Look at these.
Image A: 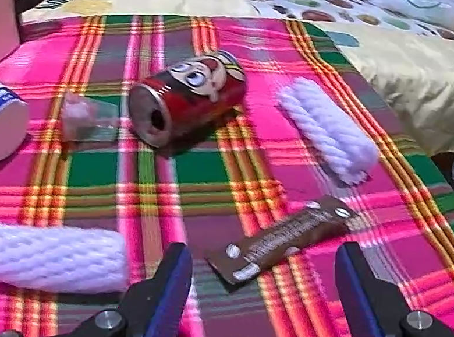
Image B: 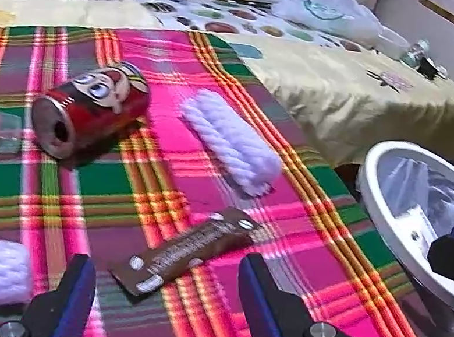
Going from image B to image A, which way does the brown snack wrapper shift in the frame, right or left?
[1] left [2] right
2
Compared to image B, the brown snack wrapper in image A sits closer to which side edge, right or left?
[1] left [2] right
2
